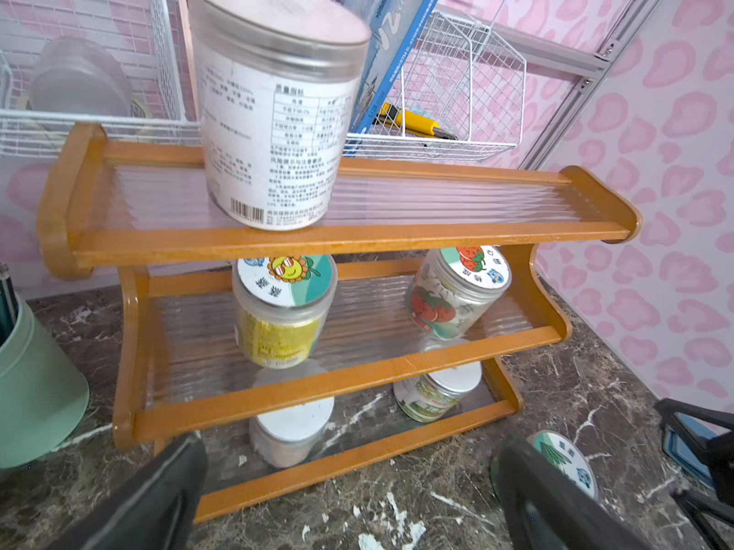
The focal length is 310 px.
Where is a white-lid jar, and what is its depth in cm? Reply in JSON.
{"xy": [428, 394], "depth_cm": 38.1}
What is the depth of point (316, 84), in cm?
13.6
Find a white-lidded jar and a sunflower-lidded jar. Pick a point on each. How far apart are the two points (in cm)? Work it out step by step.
White-lidded jar: pixel (278, 52), depth ≈ 12.4 cm
Sunflower-lidded jar: pixel (284, 289), depth ≈ 23.2 cm
Gap in the image plane ≈ 9.7 cm
Depth gap = 23.2 - 12.4 = 10.8 cm
Total distance = sqrt(gap in the image plane^2 + depth gap^2) = sqrt(9.7^2 + 10.8^2) = 14.5 cm
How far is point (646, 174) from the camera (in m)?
0.63
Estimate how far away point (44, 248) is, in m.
0.14
